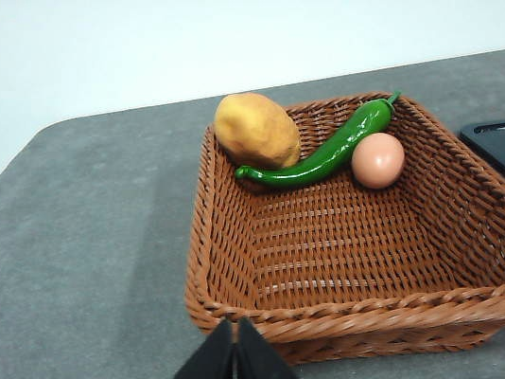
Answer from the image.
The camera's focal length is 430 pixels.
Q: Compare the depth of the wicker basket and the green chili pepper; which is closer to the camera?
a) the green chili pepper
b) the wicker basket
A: b)
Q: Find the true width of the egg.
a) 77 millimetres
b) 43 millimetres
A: b)
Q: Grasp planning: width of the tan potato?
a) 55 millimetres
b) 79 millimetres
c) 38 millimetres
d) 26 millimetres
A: b)
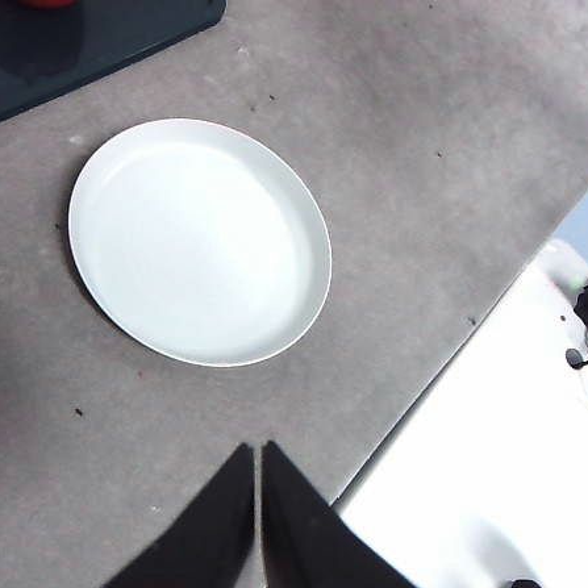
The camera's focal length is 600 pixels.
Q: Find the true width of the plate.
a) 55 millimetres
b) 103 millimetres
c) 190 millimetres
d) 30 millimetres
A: c)
